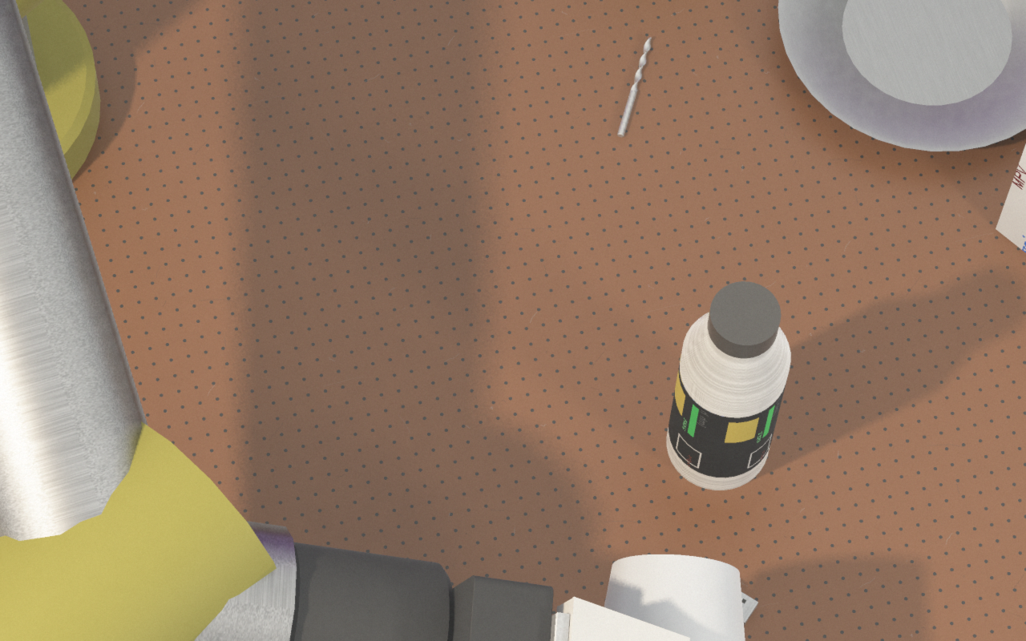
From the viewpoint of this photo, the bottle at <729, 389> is 1.40 m away.
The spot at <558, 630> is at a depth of 1.28 m.
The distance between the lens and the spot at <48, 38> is 1.54 m.
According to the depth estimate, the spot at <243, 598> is 1.27 m from the camera.
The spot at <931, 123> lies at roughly 1.56 m from the camera.
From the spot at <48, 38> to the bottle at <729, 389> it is 0.38 m.
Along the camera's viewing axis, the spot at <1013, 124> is 1.56 m out.
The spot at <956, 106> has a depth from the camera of 1.57 m.
